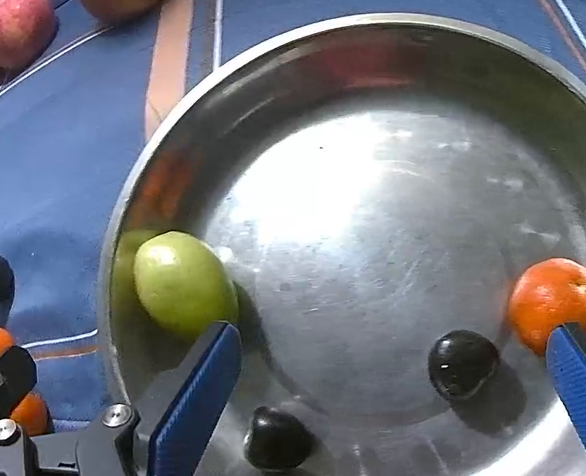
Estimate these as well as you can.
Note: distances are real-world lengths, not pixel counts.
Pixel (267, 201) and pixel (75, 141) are 5.7 inches apart.
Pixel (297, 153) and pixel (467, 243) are 3.4 inches apart.
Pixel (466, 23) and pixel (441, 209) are 3.2 inches apart.
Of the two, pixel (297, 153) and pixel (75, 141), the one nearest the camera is pixel (297, 153).
